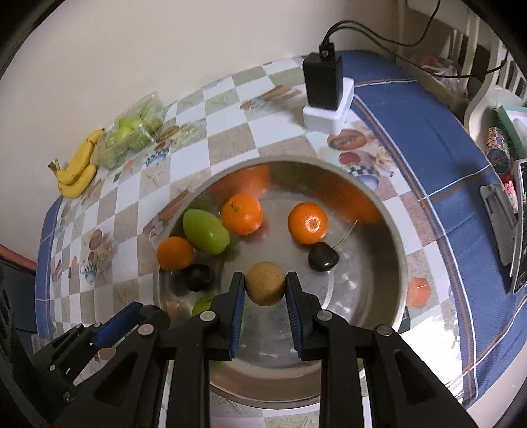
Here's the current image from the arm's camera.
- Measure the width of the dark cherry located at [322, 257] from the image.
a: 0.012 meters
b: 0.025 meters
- b
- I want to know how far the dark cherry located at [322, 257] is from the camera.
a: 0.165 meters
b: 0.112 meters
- a
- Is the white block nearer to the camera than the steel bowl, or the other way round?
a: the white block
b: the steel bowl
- b
